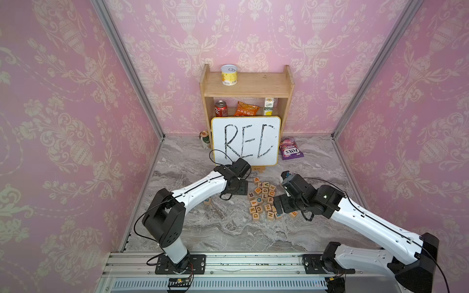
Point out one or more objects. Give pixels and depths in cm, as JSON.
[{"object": "aluminium rail frame", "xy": [250, 273], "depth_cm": 74.3}, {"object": "wooden shelf", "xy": [280, 86], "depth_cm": 84.2}, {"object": "orange snack bag", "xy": [242, 109], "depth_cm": 99.5}, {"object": "small milk carton", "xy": [269, 103], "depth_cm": 89.6}, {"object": "purple candy bag", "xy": [289, 149], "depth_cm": 110.8}, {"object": "red soda can", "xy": [220, 106], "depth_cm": 91.2}]
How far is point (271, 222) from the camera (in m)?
0.866
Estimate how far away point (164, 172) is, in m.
1.056
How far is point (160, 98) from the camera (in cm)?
105.1
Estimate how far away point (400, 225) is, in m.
0.777
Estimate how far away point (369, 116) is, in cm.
95.2
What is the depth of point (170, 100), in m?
1.056
